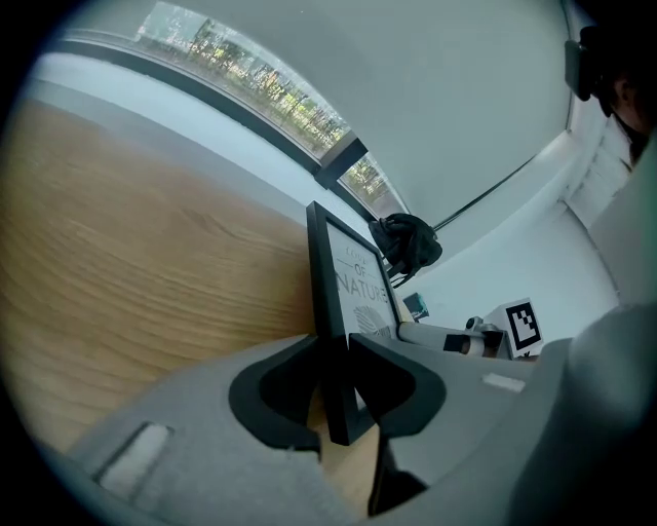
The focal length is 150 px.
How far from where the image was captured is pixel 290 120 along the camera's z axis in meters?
0.45

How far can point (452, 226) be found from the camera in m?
1.12

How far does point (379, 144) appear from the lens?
1.936 feet

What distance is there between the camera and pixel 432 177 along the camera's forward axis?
2.625 ft

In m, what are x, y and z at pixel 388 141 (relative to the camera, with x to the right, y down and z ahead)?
(0.265, -0.548, 0.585)

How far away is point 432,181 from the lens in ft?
2.71

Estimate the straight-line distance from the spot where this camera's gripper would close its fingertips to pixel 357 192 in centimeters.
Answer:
80.1

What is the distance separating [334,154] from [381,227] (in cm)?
40.4

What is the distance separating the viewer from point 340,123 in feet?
1.63

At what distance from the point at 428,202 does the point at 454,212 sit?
40.6cm

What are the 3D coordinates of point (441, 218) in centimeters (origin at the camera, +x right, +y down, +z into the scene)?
(96.6, -36.7, 115.6)

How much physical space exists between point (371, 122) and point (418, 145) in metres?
0.30

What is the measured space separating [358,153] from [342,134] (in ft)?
0.35

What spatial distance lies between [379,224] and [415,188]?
1.301 ft

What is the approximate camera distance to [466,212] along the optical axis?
3.407ft

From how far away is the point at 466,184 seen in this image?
0.89 metres

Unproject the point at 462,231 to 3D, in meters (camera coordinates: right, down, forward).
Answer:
(1.107, -0.243, 1.063)

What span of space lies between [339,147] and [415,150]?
0.42 metres

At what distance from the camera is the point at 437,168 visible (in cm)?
75.5
